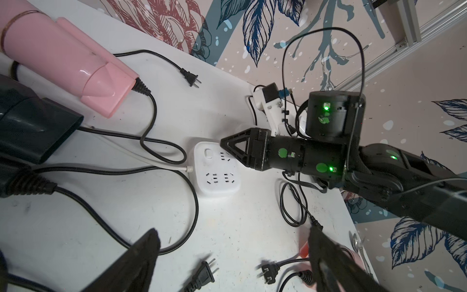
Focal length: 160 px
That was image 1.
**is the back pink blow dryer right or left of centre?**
left

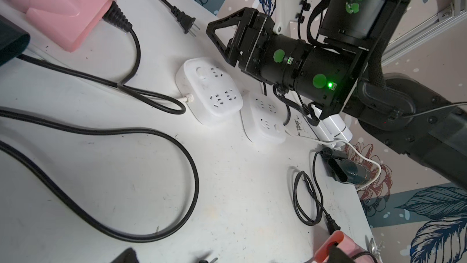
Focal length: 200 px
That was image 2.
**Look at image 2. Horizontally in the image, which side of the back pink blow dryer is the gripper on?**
right

